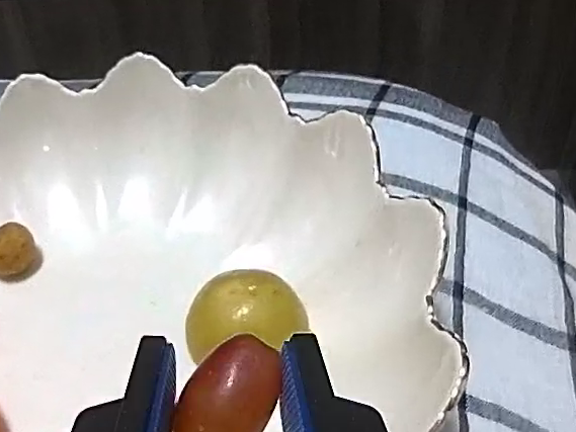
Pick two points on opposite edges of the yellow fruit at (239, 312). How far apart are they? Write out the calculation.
Actual span ≈ 4.4 cm
Edge pixels: (186, 322), (300, 301)
Span in the image = √((300 - 186)² + (322 - 301)²) = 116 px
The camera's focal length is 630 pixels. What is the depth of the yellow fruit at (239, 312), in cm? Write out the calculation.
Depth = focal length × actual span / span in the image = 630 × 4.4 / 116 = 23.9 cm
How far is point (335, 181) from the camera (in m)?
0.27
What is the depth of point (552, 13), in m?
0.69
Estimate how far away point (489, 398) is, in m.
0.23
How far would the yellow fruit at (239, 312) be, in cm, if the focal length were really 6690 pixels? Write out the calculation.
Depth = focal length × actual span / span in the image = 6690 × 4.4 / 116 = 253.8 cm
